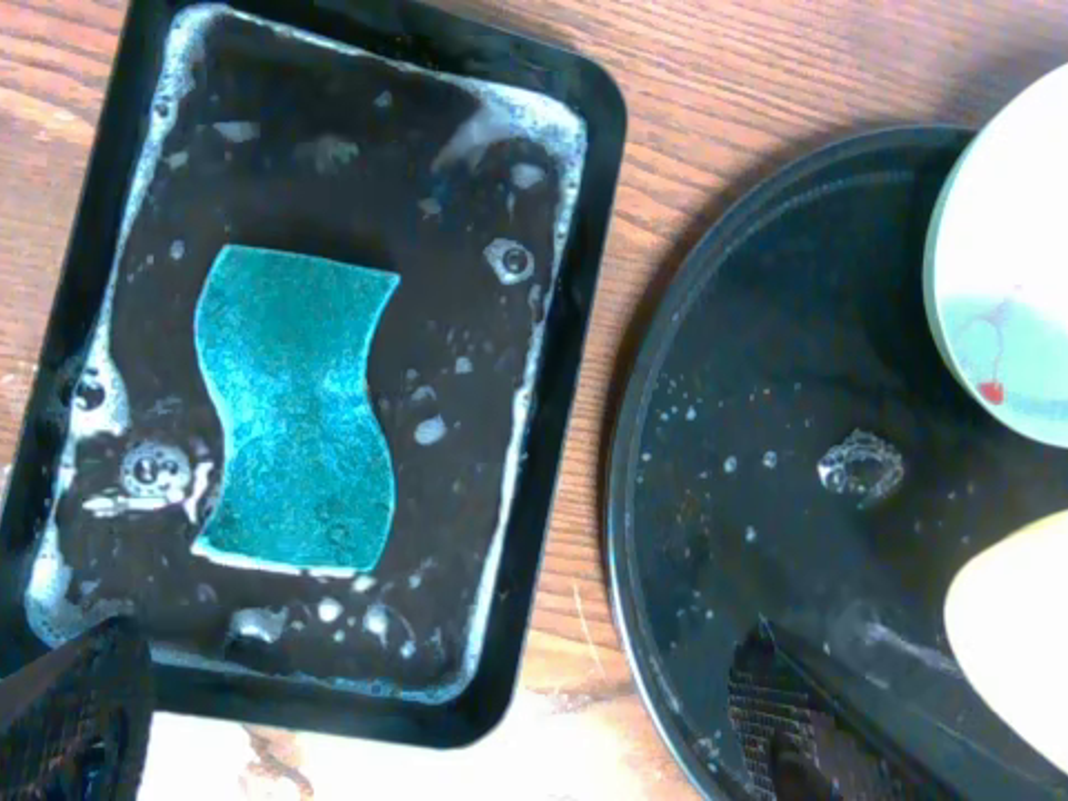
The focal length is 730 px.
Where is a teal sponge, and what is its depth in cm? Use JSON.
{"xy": [294, 412], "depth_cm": 28.5}
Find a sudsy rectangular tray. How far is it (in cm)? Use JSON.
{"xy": [94, 314], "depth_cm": 26.5}
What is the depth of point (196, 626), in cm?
27.5
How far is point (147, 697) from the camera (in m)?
0.10
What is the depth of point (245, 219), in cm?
28.3
